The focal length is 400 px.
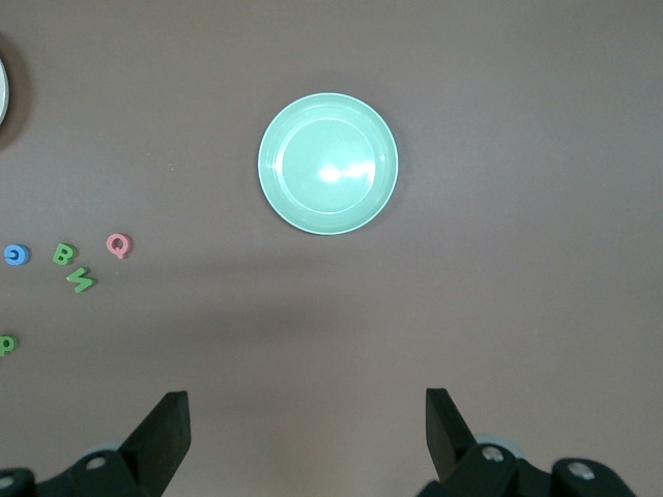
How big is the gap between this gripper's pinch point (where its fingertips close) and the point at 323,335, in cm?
45.7

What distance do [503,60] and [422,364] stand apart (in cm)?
46.3

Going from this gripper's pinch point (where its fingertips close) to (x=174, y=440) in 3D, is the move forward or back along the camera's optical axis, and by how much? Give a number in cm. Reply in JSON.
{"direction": "back", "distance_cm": 2.9}

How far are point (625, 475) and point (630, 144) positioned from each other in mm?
515

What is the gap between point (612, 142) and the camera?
0.576 m

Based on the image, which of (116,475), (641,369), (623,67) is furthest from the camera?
(641,369)

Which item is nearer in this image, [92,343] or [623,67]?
[623,67]

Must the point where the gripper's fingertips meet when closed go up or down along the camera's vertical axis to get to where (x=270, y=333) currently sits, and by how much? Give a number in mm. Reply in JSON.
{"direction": "down", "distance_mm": 69}

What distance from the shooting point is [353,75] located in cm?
57.4

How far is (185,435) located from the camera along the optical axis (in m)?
0.144

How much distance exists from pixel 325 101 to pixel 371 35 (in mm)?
117

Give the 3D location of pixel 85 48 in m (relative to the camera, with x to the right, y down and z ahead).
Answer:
(-0.361, -0.294, 0.577)

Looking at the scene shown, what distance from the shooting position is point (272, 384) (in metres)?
0.626

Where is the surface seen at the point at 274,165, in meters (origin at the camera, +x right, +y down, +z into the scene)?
(-0.087, -0.123, 0.578)

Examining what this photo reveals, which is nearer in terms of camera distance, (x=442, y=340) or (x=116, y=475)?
(x=116, y=475)

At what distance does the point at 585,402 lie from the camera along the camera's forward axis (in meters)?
0.618

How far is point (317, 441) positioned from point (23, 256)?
0.536 m

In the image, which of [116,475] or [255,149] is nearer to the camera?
[116,475]

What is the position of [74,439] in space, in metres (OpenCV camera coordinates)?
(-0.421, 0.307, 0.643)

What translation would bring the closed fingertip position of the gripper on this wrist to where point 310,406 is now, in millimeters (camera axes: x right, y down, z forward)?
(-27, 186, 464)

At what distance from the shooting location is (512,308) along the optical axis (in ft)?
1.985

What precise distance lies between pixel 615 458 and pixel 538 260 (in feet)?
1.129

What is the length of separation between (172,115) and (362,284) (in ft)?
1.230

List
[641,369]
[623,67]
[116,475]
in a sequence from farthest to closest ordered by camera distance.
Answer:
[641,369], [623,67], [116,475]

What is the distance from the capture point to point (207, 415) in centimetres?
63.4

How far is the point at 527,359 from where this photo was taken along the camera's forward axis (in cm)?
61.3

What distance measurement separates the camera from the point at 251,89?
57.9 cm
